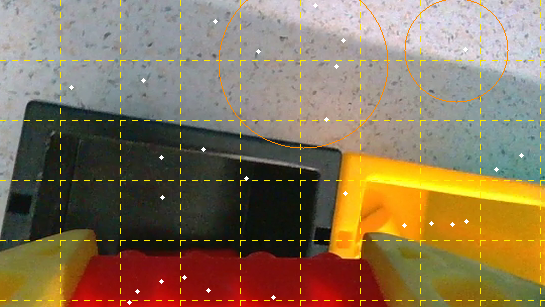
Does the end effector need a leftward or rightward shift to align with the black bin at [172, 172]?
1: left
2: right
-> 1
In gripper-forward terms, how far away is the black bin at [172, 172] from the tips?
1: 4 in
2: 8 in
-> 1
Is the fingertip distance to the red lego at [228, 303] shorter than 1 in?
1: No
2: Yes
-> 2
